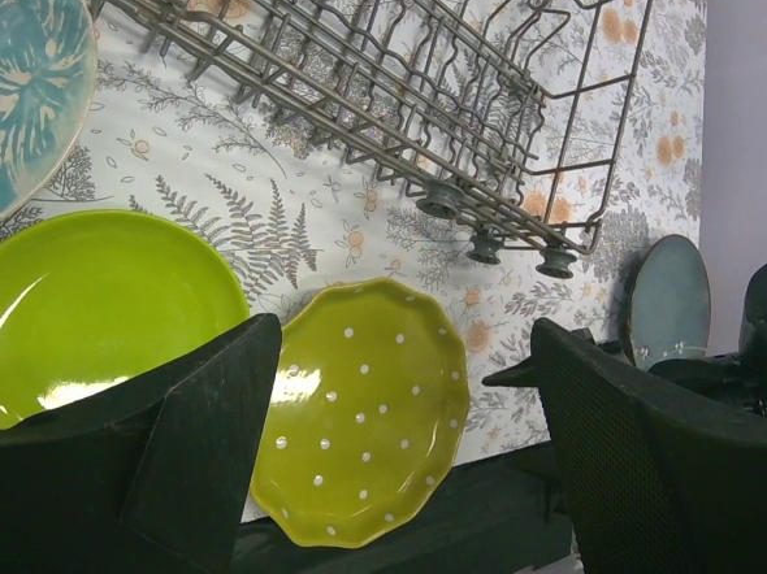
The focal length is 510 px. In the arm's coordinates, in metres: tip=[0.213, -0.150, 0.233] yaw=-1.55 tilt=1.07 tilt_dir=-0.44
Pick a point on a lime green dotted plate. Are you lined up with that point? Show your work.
Lime green dotted plate: pixel (365, 421)
Going straight down, the gripper lands at: (191, 302)
Gap right in the picture: about 0.130 m
Gap up in the picture: about -0.093 m
Picture right, in the arm's axes = (cos(yaw), sin(yaw)) = (cos(-1.55), sin(-1.55)) = (0.021, -1.000)
Picture up, in the arm's axes = (-sin(yaw), cos(yaw)) = (1.000, 0.021)
Move = gap right * picture right + gap up * picture up = 0.130 * (0.021, -1.000) + (-0.093) * (1.000, 0.021) = (-0.090, -0.132) m
Goal = tip + move = (0.213, -0.150) + (-0.090, -0.132) = (0.123, -0.282) m
Distance to move = sqrt((-0.090)^2 + (-0.132)^2) = 0.160 m
Lined up (within 0.02 m)? 0.160 >= 0.02, so no
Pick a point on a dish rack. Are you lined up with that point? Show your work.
Dish rack: pixel (443, 73)
Going straight down, the gripper lands at: (191, 302)
Gap right in the picture: about 0.198 m
Gap up in the picture: about 0.190 m
Picture right, in the arm's axes = (cos(yaw), sin(yaw)) = (cos(-1.55), sin(-1.55)) = (0.021, -1.000)
Picture up, in the arm's axes = (-sin(yaw), cos(yaw)) = (1.000, 0.021)
Move = gap right * picture right + gap up * picture up = 0.198 * (0.021, -1.000) + 0.190 * (1.000, 0.021) = (0.194, -0.194) m
Goal = tip + move = (0.213, -0.150) + (0.194, -0.194) = (0.407, -0.344) m
Distance to move = sqrt(0.194^2 + (-0.194)^2) = 0.274 m
Lined up (within 0.02 m)? 0.274 >= 0.02, so no
